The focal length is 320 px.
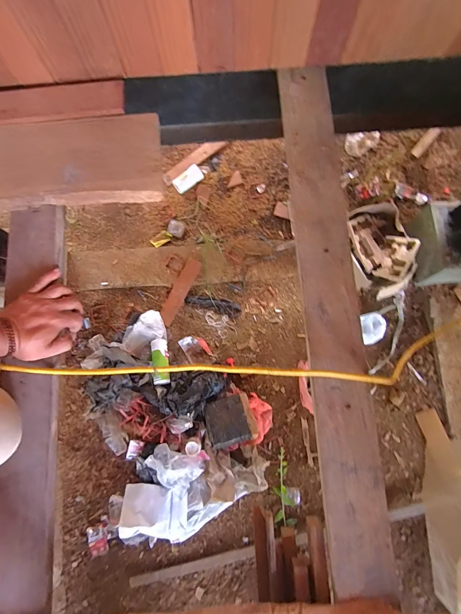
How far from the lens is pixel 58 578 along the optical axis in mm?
1189

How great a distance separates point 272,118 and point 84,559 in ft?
5.299

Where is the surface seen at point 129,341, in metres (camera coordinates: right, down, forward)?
(-0.424, 0.143, 1.344)

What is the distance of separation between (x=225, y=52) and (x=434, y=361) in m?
1.330

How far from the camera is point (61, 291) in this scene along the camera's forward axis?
1.760 feet

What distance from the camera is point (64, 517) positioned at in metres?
1.228

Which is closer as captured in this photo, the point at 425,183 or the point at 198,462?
the point at 198,462

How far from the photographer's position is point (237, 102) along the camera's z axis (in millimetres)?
759

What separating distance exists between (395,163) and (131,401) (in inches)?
61.01

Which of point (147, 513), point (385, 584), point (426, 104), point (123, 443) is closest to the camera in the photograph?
point (385, 584)

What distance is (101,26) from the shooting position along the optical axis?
521 mm

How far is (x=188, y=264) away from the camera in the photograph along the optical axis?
4.714 feet

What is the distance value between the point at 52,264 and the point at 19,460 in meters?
0.312

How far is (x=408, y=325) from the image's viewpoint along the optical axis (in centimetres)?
137.3

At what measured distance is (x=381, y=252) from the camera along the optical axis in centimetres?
133.6

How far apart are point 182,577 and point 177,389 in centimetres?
66.6

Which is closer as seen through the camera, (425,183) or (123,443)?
(123,443)

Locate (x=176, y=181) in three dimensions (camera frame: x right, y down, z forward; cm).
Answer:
(-24.7, -57.7, 147.4)

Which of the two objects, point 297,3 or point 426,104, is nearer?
point 297,3

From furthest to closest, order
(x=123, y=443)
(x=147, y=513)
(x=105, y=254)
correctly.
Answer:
(x=105, y=254), (x=123, y=443), (x=147, y=513)

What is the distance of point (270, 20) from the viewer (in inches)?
19.93

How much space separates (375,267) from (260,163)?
708mm

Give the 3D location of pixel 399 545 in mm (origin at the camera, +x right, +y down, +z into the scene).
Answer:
(648, 915, 1231)
